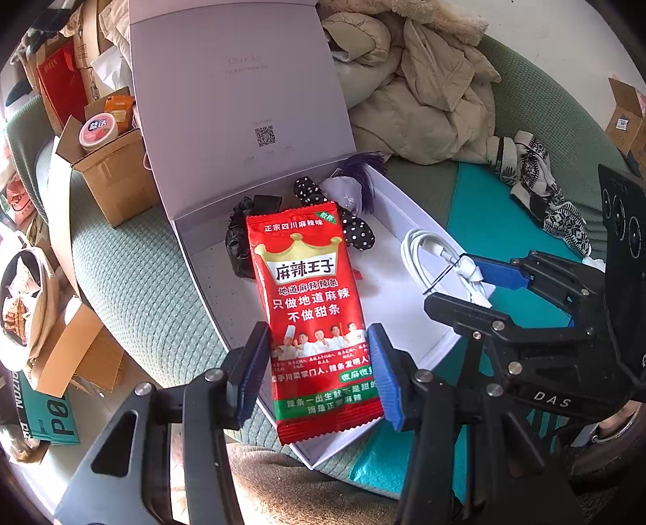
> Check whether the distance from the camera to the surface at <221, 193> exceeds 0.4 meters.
No
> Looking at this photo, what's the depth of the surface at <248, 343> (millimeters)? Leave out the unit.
99
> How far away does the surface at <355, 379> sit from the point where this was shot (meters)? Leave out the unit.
0.111
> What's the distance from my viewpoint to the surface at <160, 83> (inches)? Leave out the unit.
5.8
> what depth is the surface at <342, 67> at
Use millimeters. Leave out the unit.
249
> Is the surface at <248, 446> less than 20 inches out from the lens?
Yes
